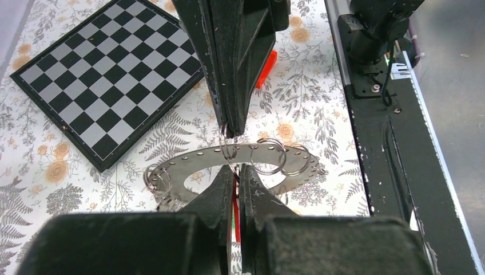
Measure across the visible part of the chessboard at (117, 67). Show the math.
Physical size ≈ 31.5 cm
Opposite edges: (56, 125), (172, 16)
Size in pixels = √((172 - 56)² + (125 - 16)²) = 159 px
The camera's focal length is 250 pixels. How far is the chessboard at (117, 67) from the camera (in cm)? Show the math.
Depth = focal length · physical size / size in pixels = 250 · 31.5 / 159 = 49.5 cm
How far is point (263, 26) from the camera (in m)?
0.16
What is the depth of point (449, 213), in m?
0.36
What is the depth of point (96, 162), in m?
0.41
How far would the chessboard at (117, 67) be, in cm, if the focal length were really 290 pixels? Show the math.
Depth = focal length · physical size / size in pixels = 290 · 31.5 / 159 = 57.5 cm
